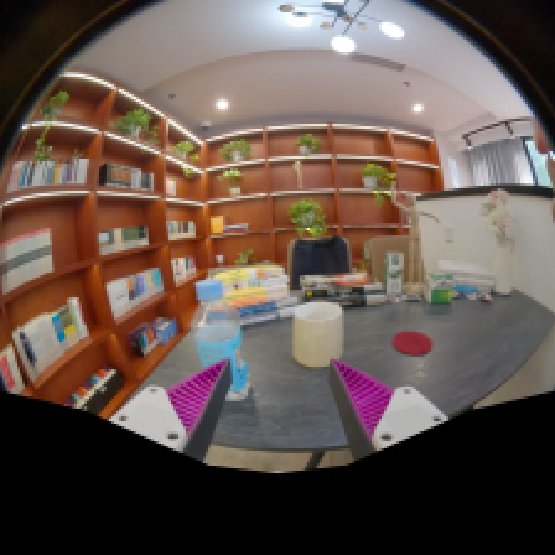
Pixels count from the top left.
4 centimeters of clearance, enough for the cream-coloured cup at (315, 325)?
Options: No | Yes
No
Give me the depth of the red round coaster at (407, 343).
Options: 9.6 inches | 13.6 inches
13.6 inches
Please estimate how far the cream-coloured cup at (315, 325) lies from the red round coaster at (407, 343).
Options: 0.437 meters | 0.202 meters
0.202 meters
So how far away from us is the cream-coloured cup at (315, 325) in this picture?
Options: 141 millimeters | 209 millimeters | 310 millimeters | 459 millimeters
310 millimeters
